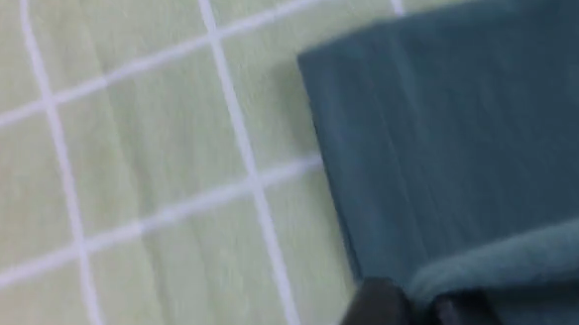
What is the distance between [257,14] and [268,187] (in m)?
0.048

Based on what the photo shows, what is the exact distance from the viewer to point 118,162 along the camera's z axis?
24.6 centimetres

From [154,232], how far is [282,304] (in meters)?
0.040

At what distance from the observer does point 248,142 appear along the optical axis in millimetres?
234

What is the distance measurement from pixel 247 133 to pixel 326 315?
52 millimetres

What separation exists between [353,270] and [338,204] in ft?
0.056

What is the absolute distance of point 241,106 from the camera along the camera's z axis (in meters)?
0.237

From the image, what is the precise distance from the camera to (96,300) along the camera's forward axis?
0.239 m

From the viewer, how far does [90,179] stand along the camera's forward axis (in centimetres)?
24.7

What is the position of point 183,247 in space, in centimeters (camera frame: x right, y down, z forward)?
(-2.6, 2.1, 23.4)

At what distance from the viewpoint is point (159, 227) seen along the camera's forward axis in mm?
238

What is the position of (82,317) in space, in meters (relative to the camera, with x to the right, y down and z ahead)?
(-0.052, 0.039, 0.239)

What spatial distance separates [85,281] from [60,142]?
0.039 metres

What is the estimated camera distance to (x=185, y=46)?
24.7 cm

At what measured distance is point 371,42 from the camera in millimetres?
229

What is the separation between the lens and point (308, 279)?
0.728 feet

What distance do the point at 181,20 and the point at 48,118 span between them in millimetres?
46

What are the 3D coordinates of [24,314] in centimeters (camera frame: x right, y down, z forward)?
(-6.8, 3.9, 24.5)
